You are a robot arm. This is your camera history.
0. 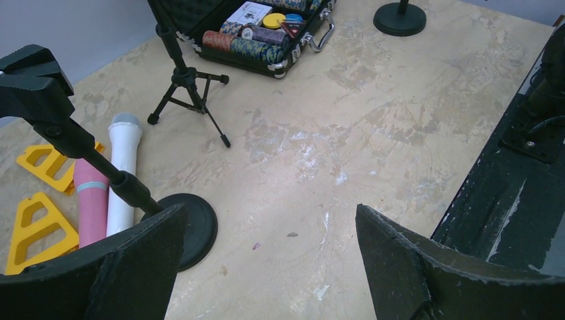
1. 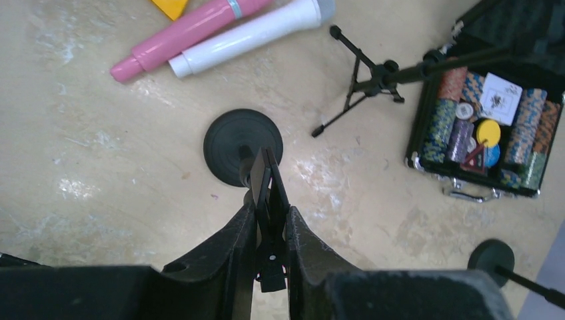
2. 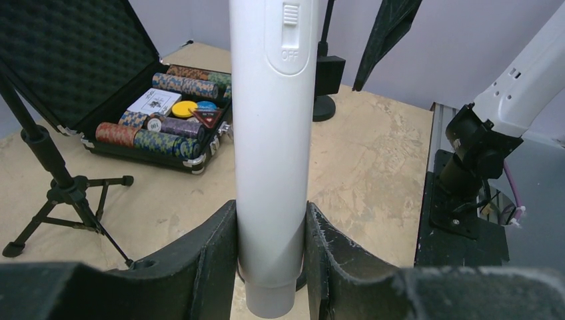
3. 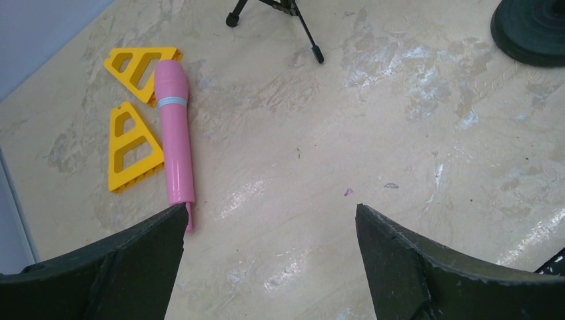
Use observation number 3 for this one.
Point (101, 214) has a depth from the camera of 0.402 meters.
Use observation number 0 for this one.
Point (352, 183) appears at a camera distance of 0.415 meters.
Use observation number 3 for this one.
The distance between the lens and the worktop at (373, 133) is 0.333 meters.
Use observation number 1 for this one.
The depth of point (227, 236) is 0.098 meters.
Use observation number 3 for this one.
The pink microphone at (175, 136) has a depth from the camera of 0.365 meters.
